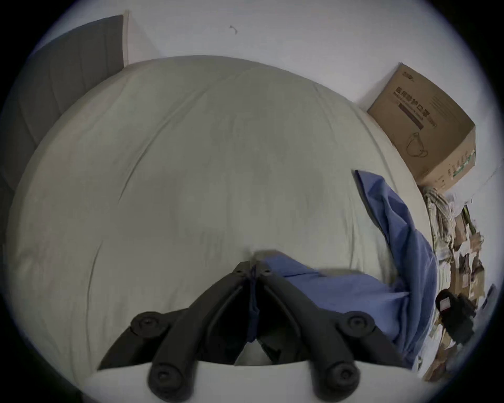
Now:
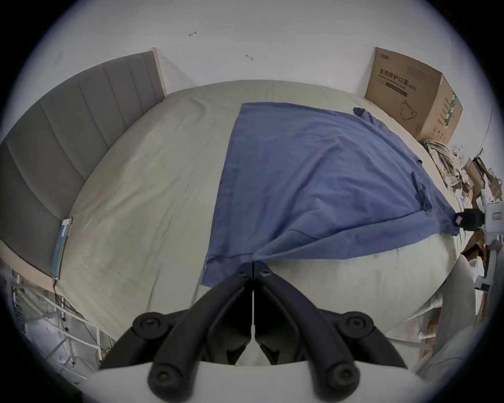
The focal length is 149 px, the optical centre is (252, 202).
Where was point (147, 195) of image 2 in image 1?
out of view
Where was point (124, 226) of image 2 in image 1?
out of view
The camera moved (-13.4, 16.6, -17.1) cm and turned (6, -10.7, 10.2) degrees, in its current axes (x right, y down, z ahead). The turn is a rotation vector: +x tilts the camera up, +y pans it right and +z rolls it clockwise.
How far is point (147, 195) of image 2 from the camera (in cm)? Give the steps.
Same point in image 1: out of view, so can't triangulate
Depth by eye: about 22.9 cm
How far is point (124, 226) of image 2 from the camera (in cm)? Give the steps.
Same point in image 1: out of view, so can't triangulate
Depth by eye: about 19.3 cm
